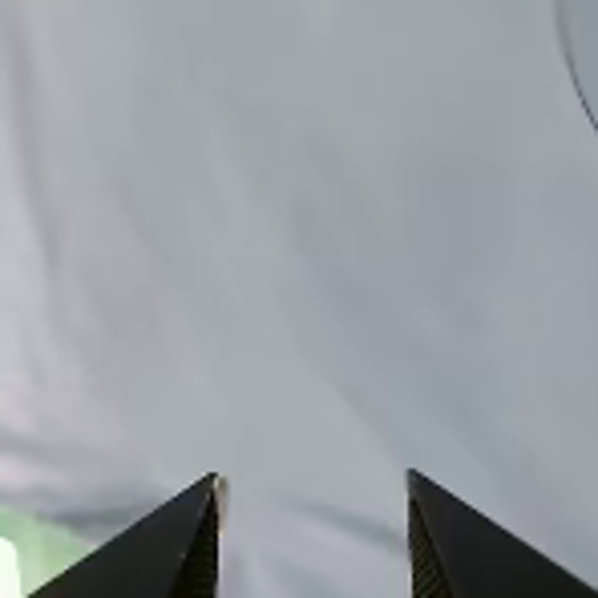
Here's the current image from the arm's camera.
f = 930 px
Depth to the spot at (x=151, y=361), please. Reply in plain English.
Approximately 36.9 cm.

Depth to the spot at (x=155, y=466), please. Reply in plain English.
Approximately 38.7 cm.

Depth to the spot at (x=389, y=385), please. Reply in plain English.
Approximately 32.0 cm.

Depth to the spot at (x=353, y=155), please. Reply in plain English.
Approximately 30.6 cm.

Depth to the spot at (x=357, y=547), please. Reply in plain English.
Approximately 34.8 cm.

